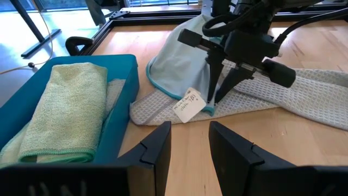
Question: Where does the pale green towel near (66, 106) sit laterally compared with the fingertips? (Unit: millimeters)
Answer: Left by 178 mm.

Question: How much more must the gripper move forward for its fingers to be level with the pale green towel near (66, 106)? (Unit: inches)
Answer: 6 in.

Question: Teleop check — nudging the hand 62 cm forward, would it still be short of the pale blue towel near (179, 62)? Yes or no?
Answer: No.

